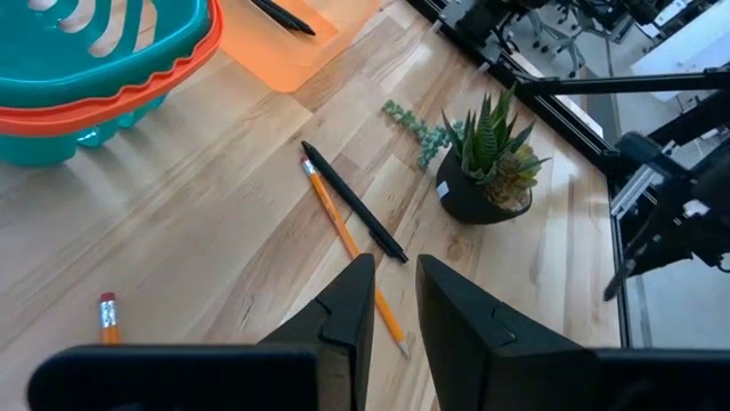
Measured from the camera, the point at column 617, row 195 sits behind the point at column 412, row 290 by 317 mm.
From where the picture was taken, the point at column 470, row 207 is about 377 mm away.
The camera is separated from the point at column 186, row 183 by 279 mm.
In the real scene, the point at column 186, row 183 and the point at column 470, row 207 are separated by 262 mm, point to point.
